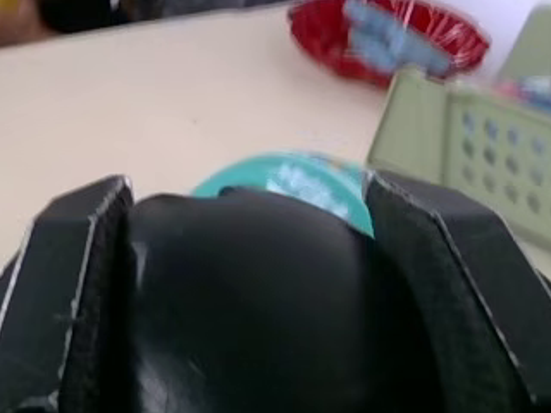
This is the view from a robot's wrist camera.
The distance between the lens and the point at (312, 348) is 73 millimeters.
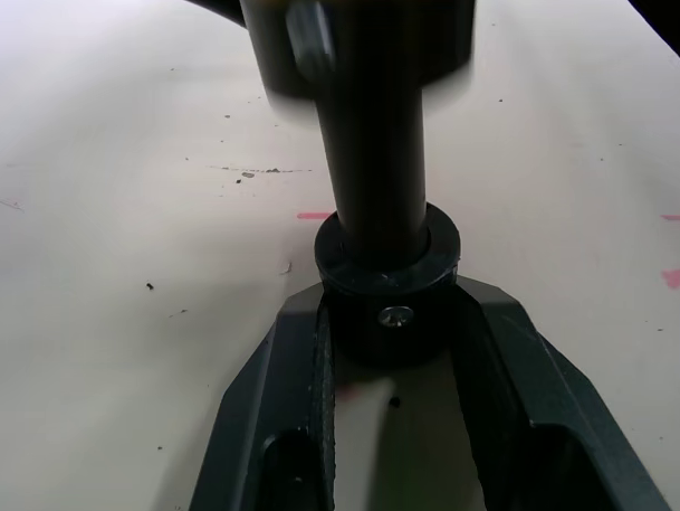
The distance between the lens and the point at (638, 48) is 178 millimeters.
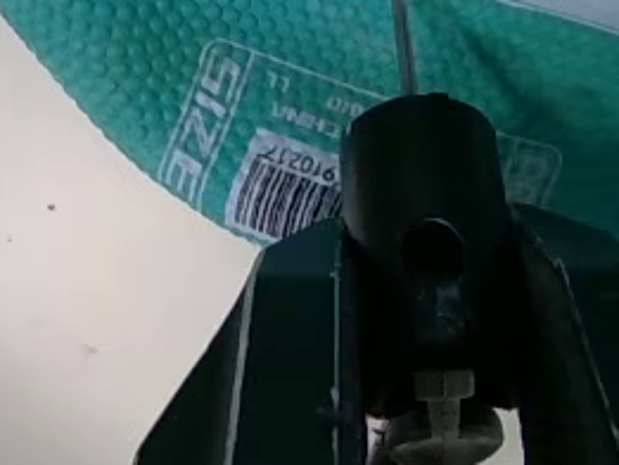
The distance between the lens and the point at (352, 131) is 100 millimeters.
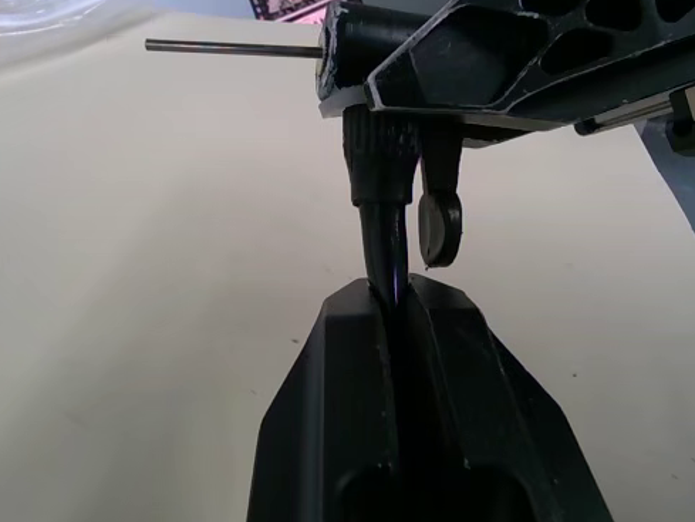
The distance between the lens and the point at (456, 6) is 73 millimeters.
